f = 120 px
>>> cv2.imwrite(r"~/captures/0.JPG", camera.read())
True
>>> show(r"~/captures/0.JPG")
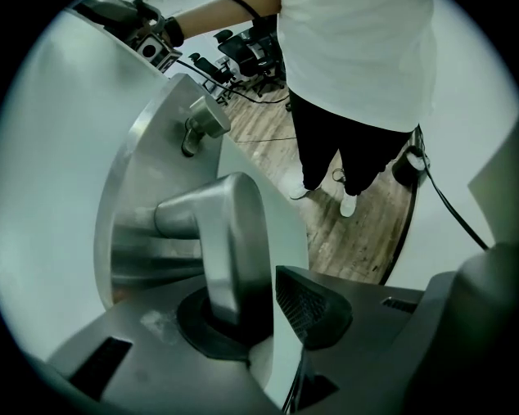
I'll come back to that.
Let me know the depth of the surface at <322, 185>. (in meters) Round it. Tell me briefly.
1.00 m.

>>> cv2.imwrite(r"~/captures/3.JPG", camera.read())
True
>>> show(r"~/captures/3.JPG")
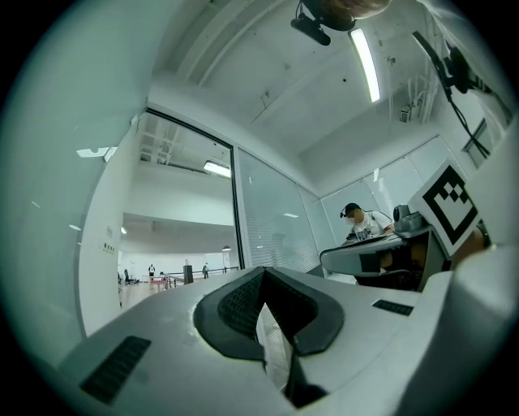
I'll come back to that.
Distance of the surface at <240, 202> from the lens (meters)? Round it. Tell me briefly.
The surface at <240, 202> sits about 1.06 m away.

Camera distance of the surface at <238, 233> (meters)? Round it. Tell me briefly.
Roughly 0.94 m from the viewpoint.

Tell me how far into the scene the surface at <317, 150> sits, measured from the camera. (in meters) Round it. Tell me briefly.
About 3.03 m.

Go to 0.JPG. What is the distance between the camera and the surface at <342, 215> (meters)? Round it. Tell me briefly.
The depth is 0.88 m.

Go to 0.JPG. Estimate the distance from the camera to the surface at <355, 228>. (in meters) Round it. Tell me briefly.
Maybe 0.81 m.

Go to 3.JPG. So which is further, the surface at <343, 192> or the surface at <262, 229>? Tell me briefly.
The surface at <343, 192> is the more distant one.

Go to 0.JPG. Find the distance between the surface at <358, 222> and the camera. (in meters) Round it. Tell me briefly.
It's 0.81 m away.

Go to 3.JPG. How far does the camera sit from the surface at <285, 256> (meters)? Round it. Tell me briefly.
That's 1.20 m.

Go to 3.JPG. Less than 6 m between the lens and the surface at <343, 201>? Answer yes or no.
Yes.

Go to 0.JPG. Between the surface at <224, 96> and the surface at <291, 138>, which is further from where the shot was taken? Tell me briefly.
That's the surface at <224, 96>.

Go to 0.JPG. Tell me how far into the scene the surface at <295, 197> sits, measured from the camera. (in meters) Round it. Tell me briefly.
The depth is 1.06 m.

